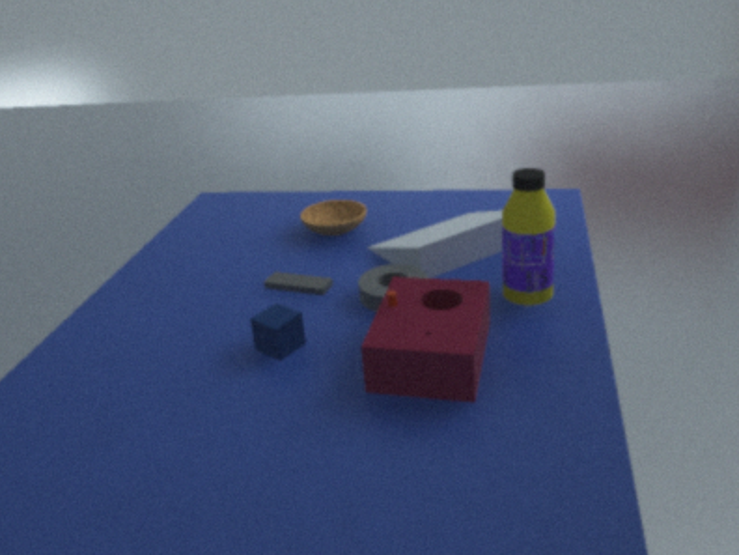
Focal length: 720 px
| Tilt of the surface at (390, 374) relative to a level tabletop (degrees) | 90 |
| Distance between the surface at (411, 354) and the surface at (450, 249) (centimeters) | 23 |
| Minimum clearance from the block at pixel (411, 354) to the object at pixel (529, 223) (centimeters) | 5 |
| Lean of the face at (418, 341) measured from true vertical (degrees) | 89 |
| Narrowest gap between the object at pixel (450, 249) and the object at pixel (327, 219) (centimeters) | 4 |
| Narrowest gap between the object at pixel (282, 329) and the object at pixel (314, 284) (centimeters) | 8 |
